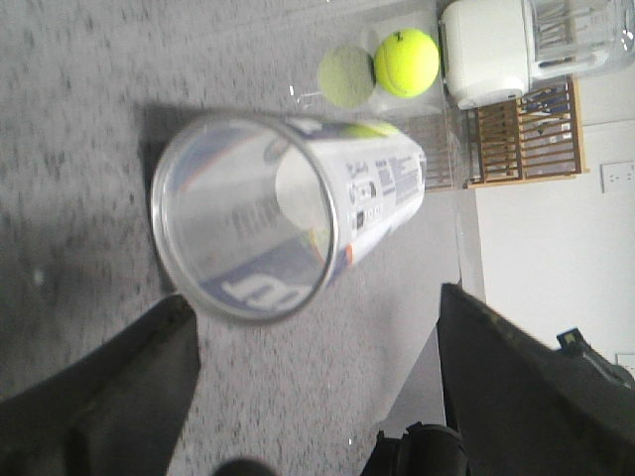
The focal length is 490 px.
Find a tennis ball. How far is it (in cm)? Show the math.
Location: (407, 59)
Edge pixels: (406, 29), (406, 97)
Size in the image = 97 - 29 = 68 px
Real size ≈ 6.2 cm
Depth = focal length × real size / size in the image = 490 × 6.2 / 68 = 44.7 cm
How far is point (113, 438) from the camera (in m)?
0.071
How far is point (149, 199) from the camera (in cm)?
17.6
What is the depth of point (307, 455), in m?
0.285
